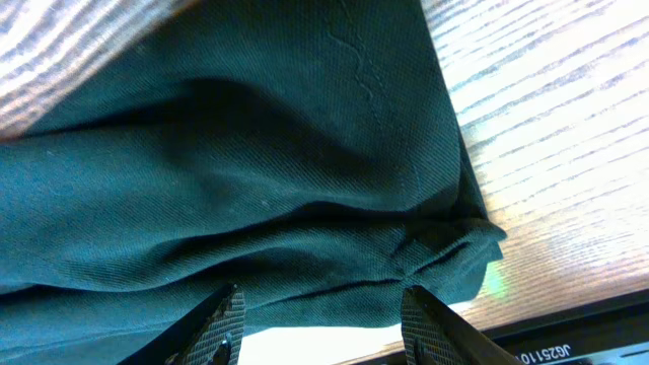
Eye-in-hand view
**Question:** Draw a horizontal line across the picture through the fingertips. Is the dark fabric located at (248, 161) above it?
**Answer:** Yes.

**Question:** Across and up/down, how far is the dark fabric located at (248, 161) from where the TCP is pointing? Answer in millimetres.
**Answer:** 20 mm to the left and 38 mm up.

